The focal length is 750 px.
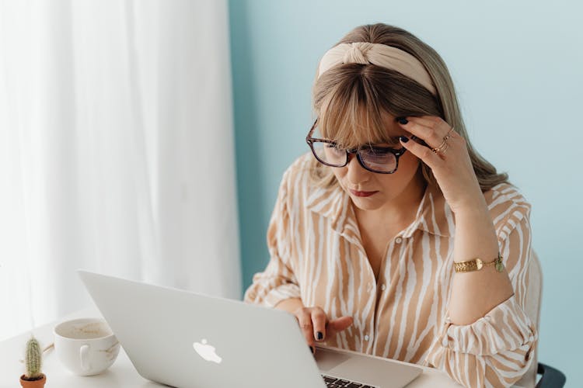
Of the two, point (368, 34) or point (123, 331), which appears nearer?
point (123, 331)

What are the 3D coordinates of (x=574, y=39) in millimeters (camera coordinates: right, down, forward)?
(689, -375, 1830)

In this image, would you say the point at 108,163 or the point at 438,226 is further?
the point at 108,163

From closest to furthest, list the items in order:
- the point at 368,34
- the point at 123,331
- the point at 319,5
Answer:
the point at 123,331 → the point at 368,34 → the point at 319,5

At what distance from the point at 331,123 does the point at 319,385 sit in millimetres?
533

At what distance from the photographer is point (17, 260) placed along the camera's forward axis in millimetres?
1895

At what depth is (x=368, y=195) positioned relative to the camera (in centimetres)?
144

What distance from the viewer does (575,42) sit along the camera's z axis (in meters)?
1.83

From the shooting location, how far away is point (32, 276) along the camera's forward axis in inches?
77.5

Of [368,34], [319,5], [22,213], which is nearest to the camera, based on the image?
[368,34]

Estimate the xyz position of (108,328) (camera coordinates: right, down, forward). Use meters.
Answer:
(-0.32, 0.24, 1.32)

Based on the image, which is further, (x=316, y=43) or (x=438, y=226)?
(x=316, y=43)

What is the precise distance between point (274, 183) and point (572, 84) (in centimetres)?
102

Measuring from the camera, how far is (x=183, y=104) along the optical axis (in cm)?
233

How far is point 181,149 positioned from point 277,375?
53.5 inches

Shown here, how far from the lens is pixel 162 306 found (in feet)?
3.70

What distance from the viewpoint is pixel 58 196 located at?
1.97 m

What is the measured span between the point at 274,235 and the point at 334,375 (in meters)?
0.54

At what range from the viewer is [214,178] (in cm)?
243

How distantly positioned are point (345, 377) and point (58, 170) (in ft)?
3.47

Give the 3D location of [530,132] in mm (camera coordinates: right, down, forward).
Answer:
(618, -160, 1945)

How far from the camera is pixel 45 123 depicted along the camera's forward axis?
1.92 meters

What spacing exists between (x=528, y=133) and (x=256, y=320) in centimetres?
117
